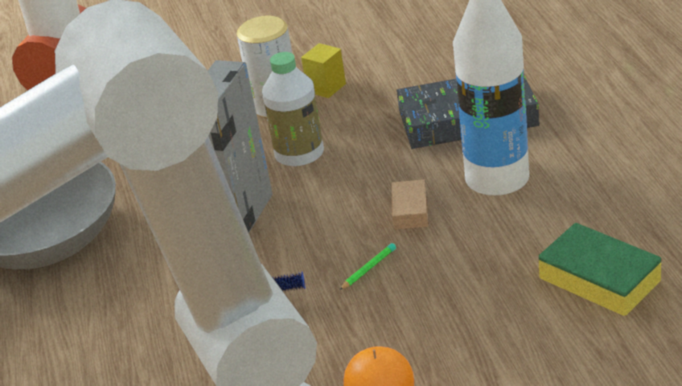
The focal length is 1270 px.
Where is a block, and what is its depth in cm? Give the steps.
Location: (324, 69)
Edge pixels: (319, 43), (328, 97)
Span in the image = sqrt((328 - 319)^2 + (97 - 43)^2) = 55 px
True span ≈ 7.4 cm
Depth = focal length * true span / span in the image = 1270 * 7.4 / 55 = 170.9 cm
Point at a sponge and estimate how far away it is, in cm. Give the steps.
Location: (600, 268)
Edge pixels: (550, 245), (650, 290)
Span in the image = sqrt((650 - 550)^2 + (290 - 245)^2) = 110 px
True span ≈ 11.3 cm
Depth = focal length * true span / span in the image = 1270 * 11.3 / 110 = 130.5 cm
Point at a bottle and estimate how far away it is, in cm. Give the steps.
Location: (292, 112)
Edge pixels: (280, 52), (302, 164)
Span in the image = sqrt((302 - 280)^2 + (164 - 52)^2) = 114 px
True span ≈ 14.5 cm
Depth = focal length * true span / span in the image = 1270 * 14.5 / 114 = 161.5 cm
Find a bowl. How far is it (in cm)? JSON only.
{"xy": [59, 221], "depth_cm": 155.1}
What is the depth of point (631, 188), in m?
1.462
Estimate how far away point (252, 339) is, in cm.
106.3
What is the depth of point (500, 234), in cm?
142.6
